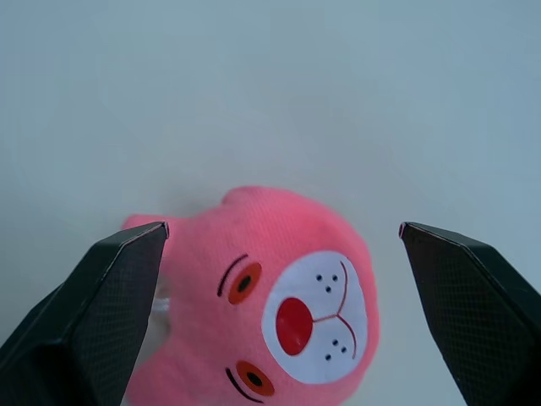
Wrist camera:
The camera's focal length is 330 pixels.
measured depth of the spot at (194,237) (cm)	13
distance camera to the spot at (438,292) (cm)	8
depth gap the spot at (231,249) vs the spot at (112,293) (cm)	6
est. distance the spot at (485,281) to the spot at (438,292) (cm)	2
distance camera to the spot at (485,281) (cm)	7
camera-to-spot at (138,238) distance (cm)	8
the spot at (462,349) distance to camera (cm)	7
